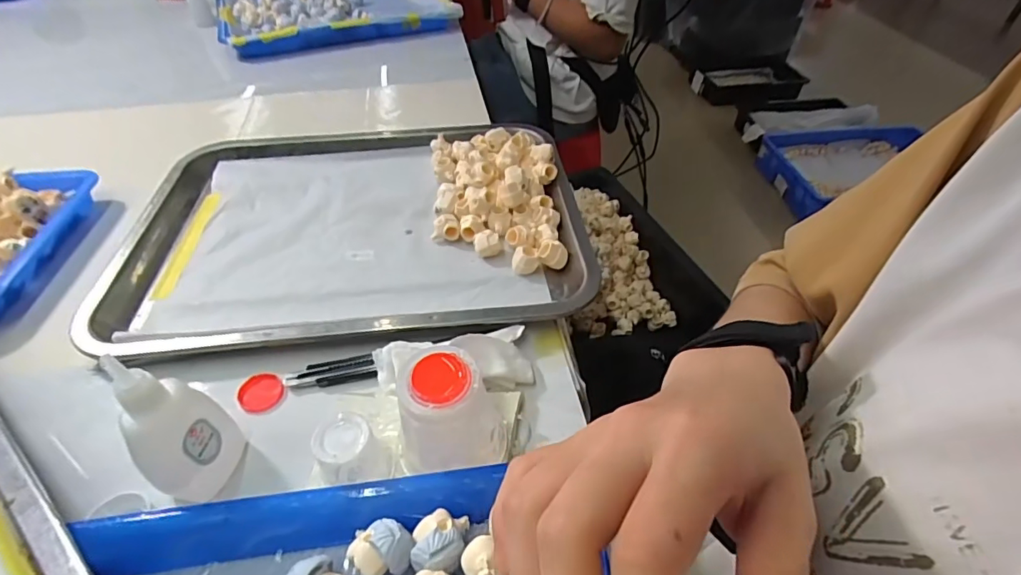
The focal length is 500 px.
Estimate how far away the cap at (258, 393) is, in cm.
30.8
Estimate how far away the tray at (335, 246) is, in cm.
40.7
